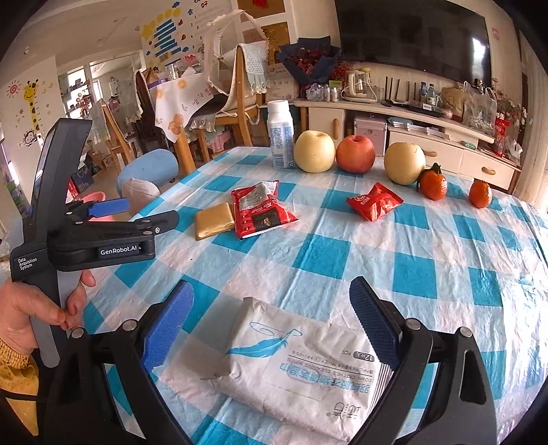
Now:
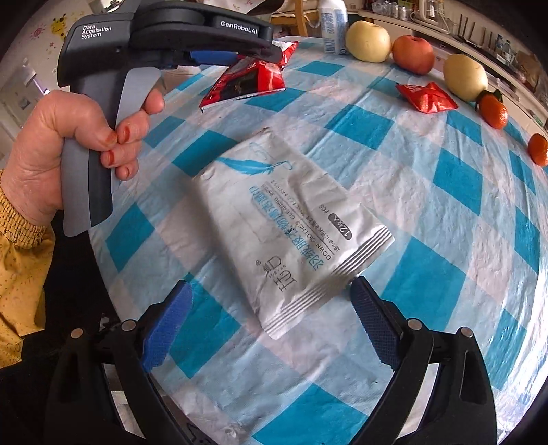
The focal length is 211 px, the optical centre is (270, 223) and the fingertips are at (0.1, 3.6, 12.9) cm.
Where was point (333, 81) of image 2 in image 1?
[290, 207]
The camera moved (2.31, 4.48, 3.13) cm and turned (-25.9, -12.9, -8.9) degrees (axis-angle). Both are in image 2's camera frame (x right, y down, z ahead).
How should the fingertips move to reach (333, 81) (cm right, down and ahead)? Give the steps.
Match in image 1: (290, 207)
Lens distortion: too large to triangulate
Depth by eye ≈ 22.2 cm
Right of the camera ≈ 8.3 cm
Down from the camera ≈ -18.7 cm
From the fingertips = (right, down, depth) − fingertips = (8.3, -18.7, 22.2) − (0.1, 3.6, 12.9) = (8.2, -22.3, 9.3) cm
Would closing now pinch that exact spot? no
